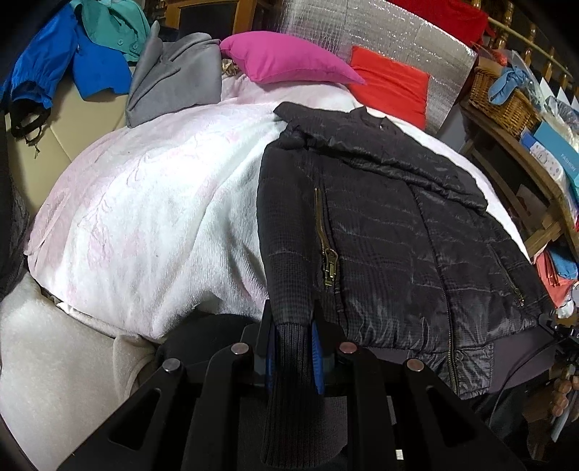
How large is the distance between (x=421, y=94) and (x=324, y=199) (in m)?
0.978

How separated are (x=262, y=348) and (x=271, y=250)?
0.067 meters

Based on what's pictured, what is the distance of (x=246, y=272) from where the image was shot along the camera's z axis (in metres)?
0.205

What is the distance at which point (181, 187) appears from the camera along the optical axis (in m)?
0.263

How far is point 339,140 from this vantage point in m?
0.300

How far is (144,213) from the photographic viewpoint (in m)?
0.236

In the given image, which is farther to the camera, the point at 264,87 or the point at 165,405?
the point at 264,87

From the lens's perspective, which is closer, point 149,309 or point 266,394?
point 266,394

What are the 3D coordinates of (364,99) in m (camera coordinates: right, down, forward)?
(0.305, -0.603, 0.719)

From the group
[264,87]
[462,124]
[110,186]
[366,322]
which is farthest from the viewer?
[462,124]

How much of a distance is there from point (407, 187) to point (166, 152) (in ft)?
1.313

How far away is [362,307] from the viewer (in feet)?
0.539

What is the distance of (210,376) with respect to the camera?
0.061 metres

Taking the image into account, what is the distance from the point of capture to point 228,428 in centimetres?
4.2

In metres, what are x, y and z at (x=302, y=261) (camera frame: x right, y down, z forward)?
(0.008, 0.008, 0.132)

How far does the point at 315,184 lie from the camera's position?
25.4 centimetres

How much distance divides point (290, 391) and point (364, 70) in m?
1.089
